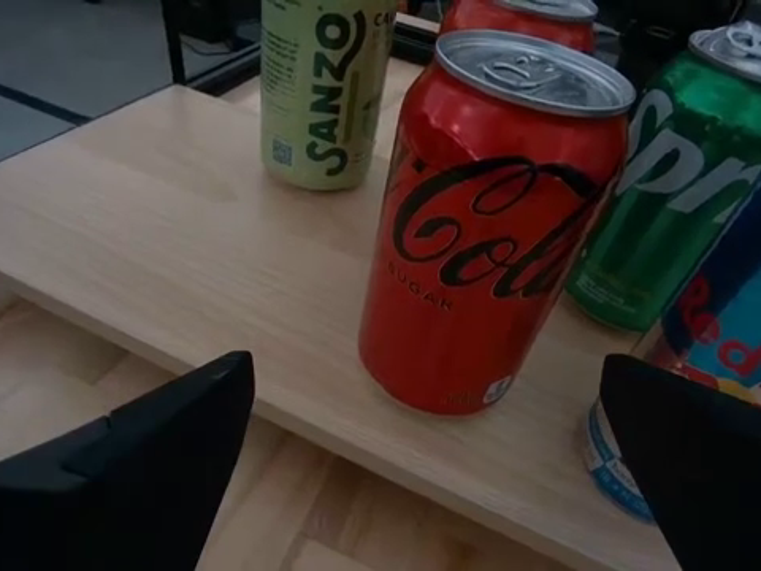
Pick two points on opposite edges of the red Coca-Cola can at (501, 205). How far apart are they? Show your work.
Real size ≈ 5.8 cm
Endpoints: (387, 183), (591, 223)
Size in pixels = sqrt((591 - 387)^2 + (223 - 183)^2) = 208 px
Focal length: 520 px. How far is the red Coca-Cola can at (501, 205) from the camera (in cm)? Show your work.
Depth = focal length * real size / size in pixels = 520 * 5.8 / 208 = 14.5 cm
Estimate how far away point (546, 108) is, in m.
0.120
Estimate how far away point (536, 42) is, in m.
0.155
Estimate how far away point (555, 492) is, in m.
0.184
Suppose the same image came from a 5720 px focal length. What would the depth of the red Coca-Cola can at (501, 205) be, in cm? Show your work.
Depth = focal length * real size / size in pixels = 5720 * 5.8 / 208 = 159.5 cm
